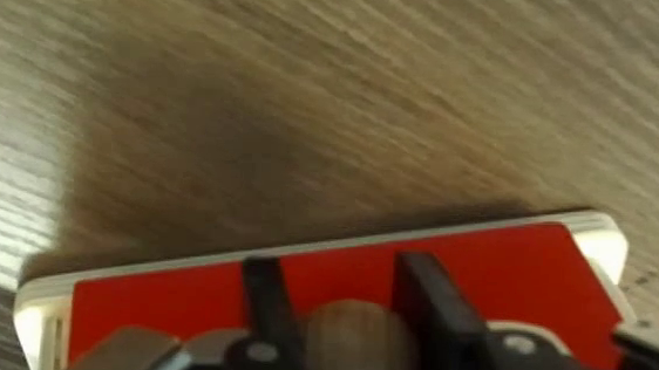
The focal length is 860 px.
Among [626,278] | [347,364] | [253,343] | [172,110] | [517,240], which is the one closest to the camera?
[253,343]

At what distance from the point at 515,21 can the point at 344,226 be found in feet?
0.208

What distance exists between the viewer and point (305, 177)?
0.205 metres

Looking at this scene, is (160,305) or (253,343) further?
(160,305)

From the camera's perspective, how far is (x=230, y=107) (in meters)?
0.189

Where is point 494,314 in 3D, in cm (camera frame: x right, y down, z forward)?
(3.4, 2.8, 18.9)

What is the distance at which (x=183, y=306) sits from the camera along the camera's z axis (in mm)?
194

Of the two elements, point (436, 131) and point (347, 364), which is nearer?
point (347, 364)

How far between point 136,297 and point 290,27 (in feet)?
0.235

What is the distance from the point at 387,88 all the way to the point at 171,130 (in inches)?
1.90

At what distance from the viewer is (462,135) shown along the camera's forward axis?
0.669 feet

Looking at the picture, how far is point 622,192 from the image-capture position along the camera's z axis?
0.731 ft

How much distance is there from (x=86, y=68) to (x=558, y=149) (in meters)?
0.110

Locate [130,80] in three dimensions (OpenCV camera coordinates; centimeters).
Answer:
(-4.2, -2.2, 18.0)

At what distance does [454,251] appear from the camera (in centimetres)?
20.8

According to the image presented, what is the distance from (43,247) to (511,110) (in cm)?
11.5

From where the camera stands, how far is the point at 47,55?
0.173 metres

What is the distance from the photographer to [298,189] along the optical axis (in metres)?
0.206

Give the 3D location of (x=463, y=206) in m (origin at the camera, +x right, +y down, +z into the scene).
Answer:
(0.032, 0.006, 0.219)

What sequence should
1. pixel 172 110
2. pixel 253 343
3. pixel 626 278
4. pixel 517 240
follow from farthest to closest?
pixel 626 278, pixel 517 240, pixel 172 110, pixel 253 343

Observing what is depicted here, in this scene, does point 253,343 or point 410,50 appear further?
point 410,50

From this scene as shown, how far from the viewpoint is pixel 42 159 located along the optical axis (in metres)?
0.189

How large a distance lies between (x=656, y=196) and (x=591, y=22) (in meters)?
0.057
